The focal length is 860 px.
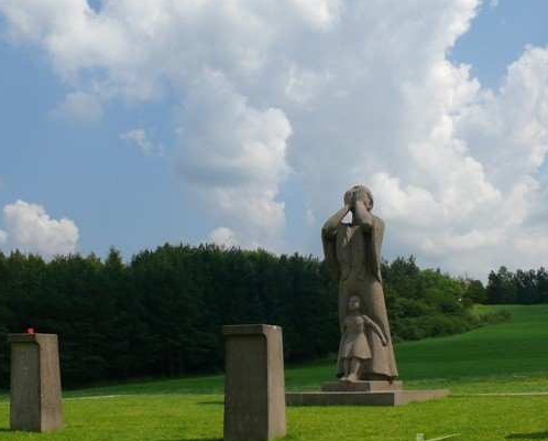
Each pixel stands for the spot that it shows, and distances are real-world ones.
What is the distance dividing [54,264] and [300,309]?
2136cm

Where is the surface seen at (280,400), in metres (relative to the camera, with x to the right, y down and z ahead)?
(0.08, 2.36, 11.31)

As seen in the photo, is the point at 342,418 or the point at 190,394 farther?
the point at 190,394

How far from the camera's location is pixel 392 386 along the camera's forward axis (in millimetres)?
19521

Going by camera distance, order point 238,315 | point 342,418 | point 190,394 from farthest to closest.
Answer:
point 238,315, point 190,394, point 342,418

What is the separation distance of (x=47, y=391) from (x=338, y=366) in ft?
27.6

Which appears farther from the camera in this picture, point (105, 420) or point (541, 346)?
point (541, 346)

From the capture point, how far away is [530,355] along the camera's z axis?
51.4 m

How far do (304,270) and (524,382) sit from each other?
1998 inches

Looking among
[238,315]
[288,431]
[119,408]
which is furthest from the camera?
[238,315]

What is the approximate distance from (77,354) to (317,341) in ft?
72.9

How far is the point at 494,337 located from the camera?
236ft

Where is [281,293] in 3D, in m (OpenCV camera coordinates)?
(0.63, 6.43, 75.61)

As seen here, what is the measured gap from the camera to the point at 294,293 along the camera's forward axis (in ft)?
249

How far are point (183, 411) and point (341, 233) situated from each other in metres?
5.70

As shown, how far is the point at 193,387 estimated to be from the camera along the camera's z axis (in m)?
37.1

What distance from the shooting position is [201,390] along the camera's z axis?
31.9m

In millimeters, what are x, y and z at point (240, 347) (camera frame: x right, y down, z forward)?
(-439, 1662, 11253)

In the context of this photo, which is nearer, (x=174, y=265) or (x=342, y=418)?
(x=342, y=418)

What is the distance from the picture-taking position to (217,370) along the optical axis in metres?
67.1

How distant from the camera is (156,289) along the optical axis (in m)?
66.5

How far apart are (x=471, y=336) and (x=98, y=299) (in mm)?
33407

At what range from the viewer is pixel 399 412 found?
49.4 ft
